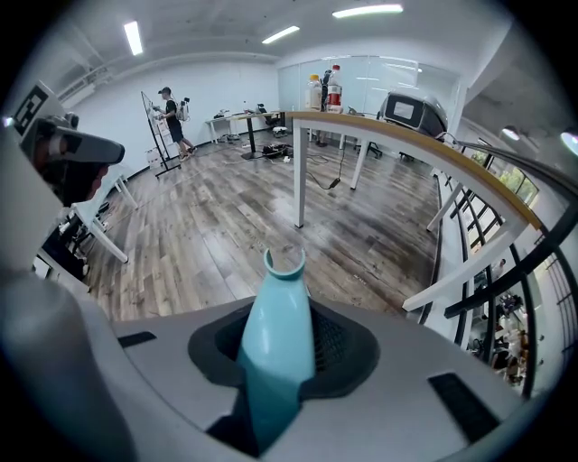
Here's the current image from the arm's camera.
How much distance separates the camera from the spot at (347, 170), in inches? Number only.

74.3

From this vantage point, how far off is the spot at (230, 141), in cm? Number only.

365.5

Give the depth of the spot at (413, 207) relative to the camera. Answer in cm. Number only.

126.9

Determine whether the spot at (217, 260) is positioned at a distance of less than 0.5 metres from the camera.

no

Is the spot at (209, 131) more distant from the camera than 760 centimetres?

no

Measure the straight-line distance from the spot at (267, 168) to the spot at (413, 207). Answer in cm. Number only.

200.7

